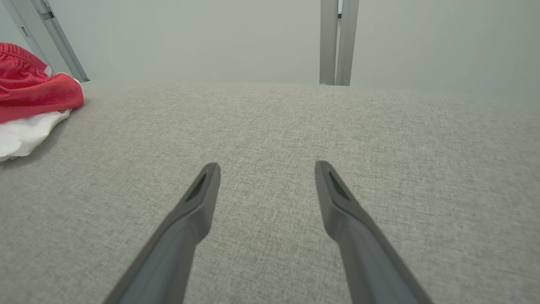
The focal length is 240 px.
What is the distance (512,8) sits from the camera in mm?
402

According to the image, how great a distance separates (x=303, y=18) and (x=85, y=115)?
47.4cm

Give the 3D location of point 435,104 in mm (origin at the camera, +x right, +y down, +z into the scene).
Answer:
(167, -48, 246)

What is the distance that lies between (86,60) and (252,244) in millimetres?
1138

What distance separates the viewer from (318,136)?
0.20 metres

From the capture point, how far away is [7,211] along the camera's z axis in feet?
0.57

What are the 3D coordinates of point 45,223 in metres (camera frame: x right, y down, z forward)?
(-0.159, 0.051, 0.159)

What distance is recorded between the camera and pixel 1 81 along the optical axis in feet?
0.75

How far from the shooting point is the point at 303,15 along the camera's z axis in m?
0.54

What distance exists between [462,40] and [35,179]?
2.205 ft

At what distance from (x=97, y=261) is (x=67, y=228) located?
4.4 cm

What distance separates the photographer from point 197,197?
0.09 m

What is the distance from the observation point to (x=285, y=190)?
0.16 metres

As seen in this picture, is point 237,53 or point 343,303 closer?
point 343,303

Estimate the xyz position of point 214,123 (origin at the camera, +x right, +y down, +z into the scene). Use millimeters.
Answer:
(-56, -28, 240)

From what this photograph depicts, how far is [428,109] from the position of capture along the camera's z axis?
23.6 centimetres

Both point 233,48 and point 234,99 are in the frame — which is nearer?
point 234,99

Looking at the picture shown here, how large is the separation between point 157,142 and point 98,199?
0.07 meters

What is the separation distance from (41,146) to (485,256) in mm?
382

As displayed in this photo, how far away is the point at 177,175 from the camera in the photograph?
0.597 ft

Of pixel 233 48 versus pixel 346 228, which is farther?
pixel 233 48

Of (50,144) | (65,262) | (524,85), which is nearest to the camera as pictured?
(65,262)

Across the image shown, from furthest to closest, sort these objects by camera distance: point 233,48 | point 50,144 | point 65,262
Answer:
point 233,48 → point 50,144 → point 65,262
